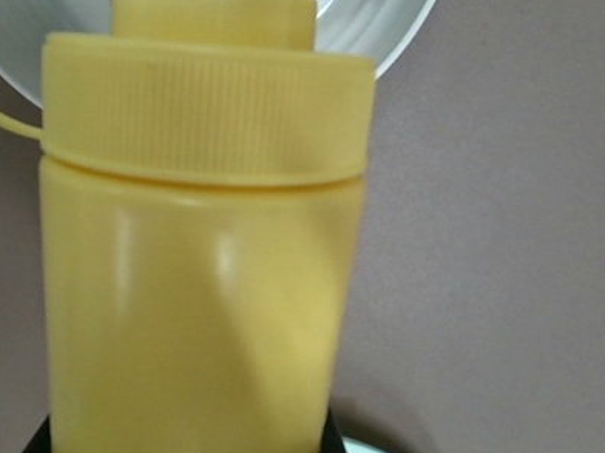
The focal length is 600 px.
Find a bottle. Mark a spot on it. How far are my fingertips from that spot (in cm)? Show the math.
Where the fingertips would meet: at (196, 436), depth ≈ 16.4 cm
Bottle: at (206, 140), depth ≈ 7.9 cm
Forward = object depth − fingertip depth = 7.9 − 16.4 = -8.5 cm
Right of the fingertips ≈ 0.7 cm
Down from the fingertips ≈ -7.0 cm
Total distance = √(forward² + right² + down²) = √((-8.5)² + 0.7² + (-7.0)²) = 11.0 cm
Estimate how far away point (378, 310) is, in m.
0.271
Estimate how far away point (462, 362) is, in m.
0.277
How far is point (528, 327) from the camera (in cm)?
27.3
